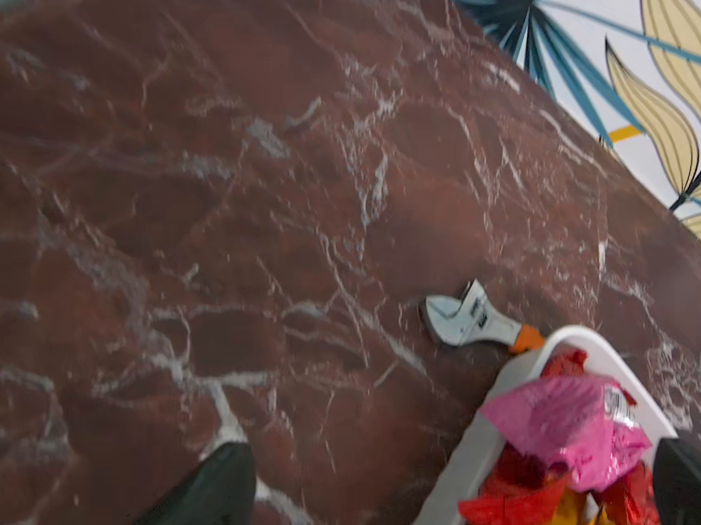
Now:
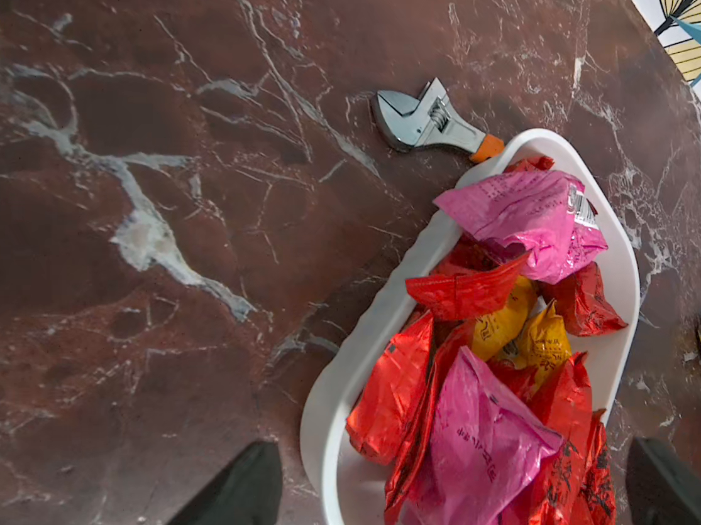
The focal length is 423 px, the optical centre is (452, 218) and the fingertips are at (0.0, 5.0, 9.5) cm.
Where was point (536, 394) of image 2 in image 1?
out of view
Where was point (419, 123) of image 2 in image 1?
[461, 323]
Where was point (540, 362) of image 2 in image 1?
out of view
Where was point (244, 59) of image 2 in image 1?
[319, 283]
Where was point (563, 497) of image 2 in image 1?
out of view
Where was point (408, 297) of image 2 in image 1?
[459, 516]
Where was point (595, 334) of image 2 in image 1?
out of view
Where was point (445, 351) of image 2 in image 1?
out of view
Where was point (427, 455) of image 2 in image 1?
out of view
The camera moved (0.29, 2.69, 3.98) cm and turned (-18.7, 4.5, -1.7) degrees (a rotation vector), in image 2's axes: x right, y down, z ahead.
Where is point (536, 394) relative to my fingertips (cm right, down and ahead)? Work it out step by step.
In image 1: out of view, so can't triangulate
Depth by eye: about 21.9 cm
Right of the camera: about 4.4 cm
Down from the camera: about 8.5 cm
Offset = (right, down, depth) - fingertips = (4.4, 8.5, 21.9) - (0.0, 5.0, 9.5) = (4.4, 3.5, 12.4) cm
Would the fingertips close on that exact spot? no
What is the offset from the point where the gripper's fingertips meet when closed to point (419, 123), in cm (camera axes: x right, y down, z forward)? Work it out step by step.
In image 1: (461, 323)
Lens distortion: small, but non-square pixels can throw off triangulation
Depth by eye: about 27.2 cm
Right of the camera: about -2.1 cm
Down from the camera: about -5.7 cm
Offset = (right, down, depth) - fingertips = (-2.1, -5.7, 27.2) - (0.0, 5.0, 9.5) = (-2.1, -10.7, 17.7) cm
Would the fingertips close on that exact spot? no
